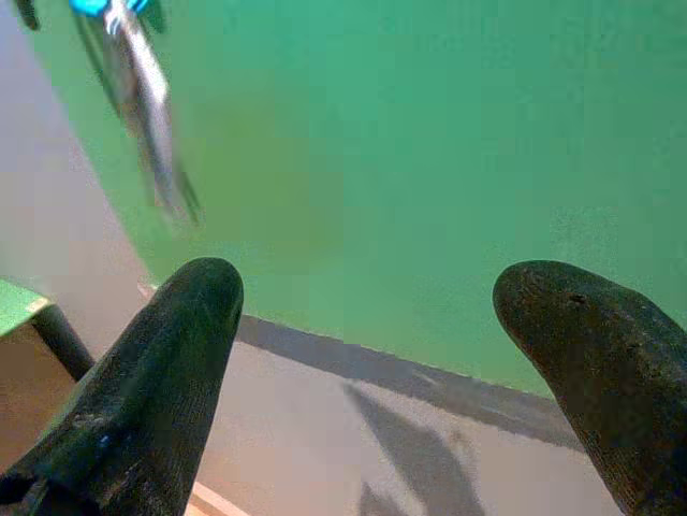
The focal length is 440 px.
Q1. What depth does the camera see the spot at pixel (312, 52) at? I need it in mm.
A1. 165 mm

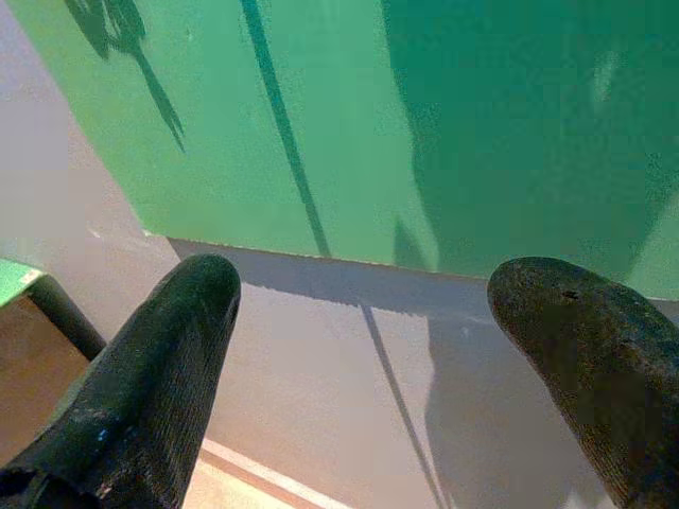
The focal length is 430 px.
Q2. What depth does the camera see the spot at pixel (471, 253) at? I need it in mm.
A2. 196 mm

